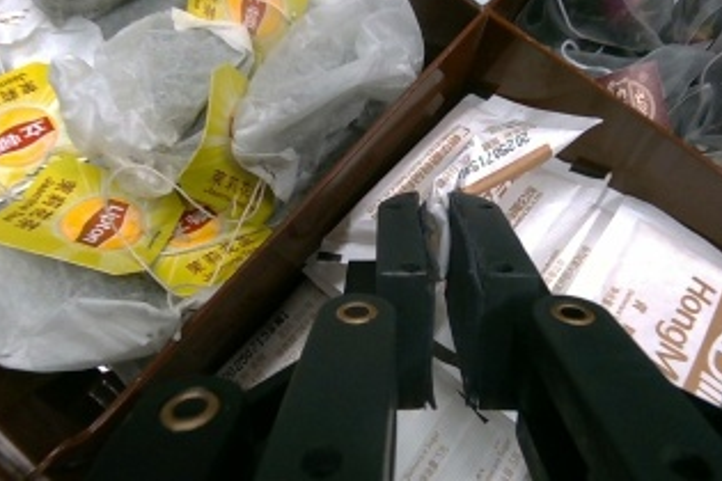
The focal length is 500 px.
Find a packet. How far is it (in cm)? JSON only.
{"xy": [76, 223], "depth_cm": 10.5}
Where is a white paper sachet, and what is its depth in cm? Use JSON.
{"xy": [720, 328], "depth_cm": 11.1}
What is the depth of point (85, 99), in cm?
9.5
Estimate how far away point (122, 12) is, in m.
0.129
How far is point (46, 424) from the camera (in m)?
0.089
